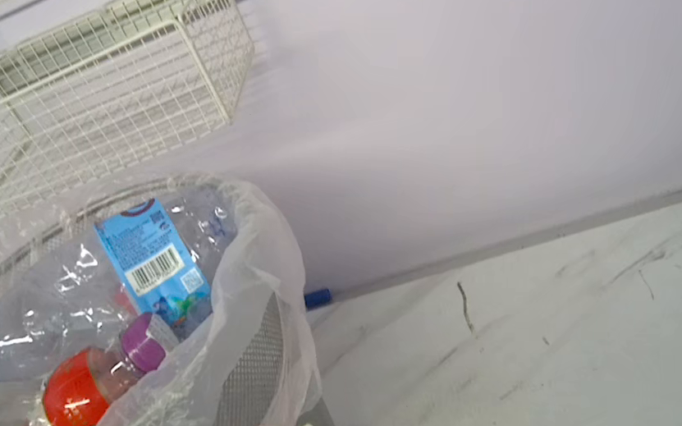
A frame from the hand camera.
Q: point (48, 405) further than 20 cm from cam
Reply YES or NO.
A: YES
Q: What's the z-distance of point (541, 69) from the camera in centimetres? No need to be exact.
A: approx. 58 cm
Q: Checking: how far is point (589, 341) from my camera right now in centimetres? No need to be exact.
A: approx. 54 cm
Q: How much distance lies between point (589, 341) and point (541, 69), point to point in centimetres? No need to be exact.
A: approx. 25 cm
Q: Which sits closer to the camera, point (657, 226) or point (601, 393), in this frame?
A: point (601, 393)
